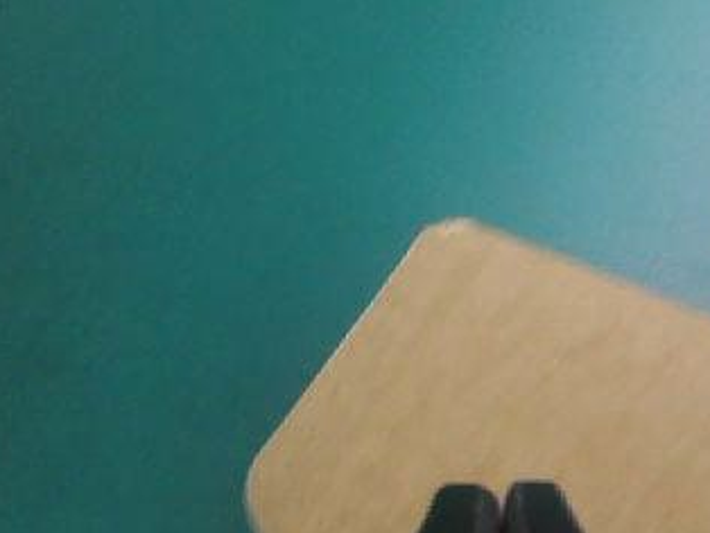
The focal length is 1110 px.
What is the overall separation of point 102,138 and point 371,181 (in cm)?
11.7

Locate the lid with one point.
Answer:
[663, 457]

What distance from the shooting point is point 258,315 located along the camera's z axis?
0.430 m

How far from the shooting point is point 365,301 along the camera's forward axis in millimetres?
421

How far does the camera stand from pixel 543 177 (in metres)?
0.416

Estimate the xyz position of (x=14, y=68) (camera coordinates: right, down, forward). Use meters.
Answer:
(-0.143, -0.084, 0.497)

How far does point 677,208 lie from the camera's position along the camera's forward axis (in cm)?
39.9

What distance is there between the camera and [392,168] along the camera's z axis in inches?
17.12

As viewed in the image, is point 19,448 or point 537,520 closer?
point 537,520

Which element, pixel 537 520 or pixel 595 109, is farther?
pixel 595 109

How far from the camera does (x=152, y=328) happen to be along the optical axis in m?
0.440

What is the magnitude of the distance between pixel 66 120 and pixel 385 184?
0.464ft

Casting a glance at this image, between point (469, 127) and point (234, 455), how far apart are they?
15.2 centimetres

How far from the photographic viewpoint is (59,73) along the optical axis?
48.9 centimetres

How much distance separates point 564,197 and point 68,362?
0.200 metres

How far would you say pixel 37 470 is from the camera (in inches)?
17.19

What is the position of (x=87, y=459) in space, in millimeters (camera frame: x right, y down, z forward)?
(-99, 72, 432)
